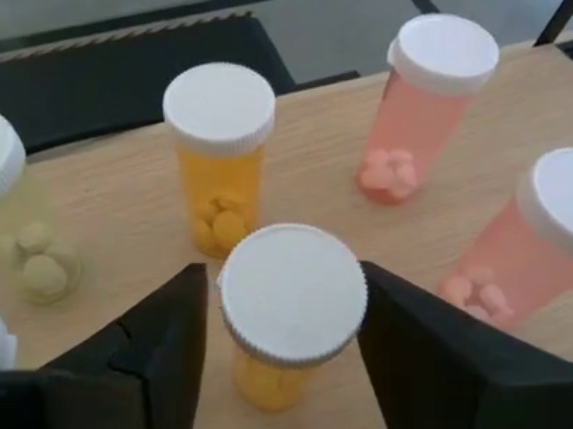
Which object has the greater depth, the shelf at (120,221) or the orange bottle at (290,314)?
The shelf.
